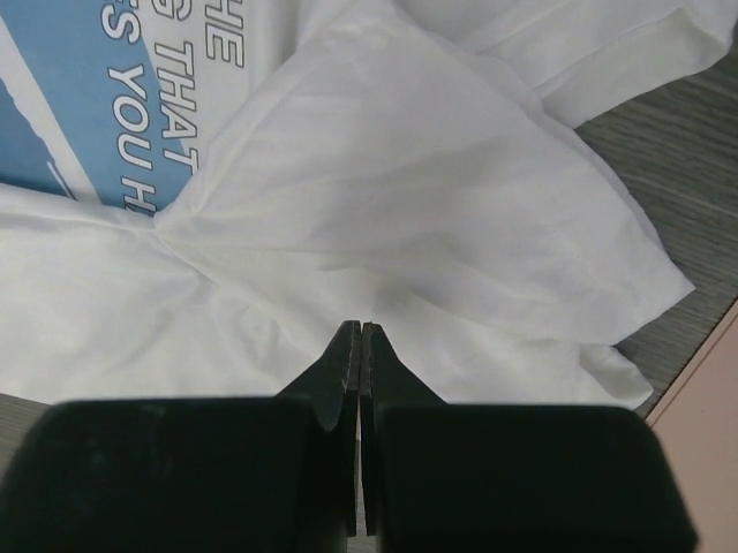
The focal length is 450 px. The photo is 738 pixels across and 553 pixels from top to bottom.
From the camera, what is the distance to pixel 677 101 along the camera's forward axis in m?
0.141

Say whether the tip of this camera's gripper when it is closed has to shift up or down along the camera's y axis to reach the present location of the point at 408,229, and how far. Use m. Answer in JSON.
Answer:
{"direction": "up", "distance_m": 0.033}

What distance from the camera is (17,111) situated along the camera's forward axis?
6.02 inches

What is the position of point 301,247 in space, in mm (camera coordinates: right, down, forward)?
(-23, -10, 151)

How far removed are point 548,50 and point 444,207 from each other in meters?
0.054

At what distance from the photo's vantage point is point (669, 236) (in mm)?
159

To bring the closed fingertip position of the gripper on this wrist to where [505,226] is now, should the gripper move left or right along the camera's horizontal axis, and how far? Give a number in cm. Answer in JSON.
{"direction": "right", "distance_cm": 4.6}

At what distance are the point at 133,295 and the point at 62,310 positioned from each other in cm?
3.4

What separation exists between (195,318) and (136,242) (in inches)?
1.48

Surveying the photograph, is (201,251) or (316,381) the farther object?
(201,251)

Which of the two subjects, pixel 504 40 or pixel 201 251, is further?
pixel 201 251

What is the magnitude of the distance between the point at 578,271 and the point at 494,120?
0.190 feet

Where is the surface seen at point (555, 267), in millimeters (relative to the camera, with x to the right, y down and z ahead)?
(61, -3, 150)

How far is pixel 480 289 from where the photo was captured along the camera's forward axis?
0.509ft

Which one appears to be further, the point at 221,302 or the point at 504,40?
the point at 221,302

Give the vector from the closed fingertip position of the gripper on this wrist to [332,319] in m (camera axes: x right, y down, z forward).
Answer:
(-0.012, -0.001, 0.026)

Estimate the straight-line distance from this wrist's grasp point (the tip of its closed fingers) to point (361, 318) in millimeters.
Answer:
24

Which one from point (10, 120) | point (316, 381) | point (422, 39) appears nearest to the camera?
point (316, 381)

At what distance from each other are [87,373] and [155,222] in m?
0.089

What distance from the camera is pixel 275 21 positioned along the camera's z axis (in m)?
0.135

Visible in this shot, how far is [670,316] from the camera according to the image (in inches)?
6.79

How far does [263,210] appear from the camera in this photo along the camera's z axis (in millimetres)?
146

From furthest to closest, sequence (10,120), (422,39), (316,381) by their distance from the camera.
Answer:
(10,120) → (422,39) → (316,381)

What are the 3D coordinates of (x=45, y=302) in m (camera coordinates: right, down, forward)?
(-0.134, 0.011, 0.183)

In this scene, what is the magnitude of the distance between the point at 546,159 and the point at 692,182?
5.8 centimetres

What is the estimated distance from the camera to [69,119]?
15.3 cm

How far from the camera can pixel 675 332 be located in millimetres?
175
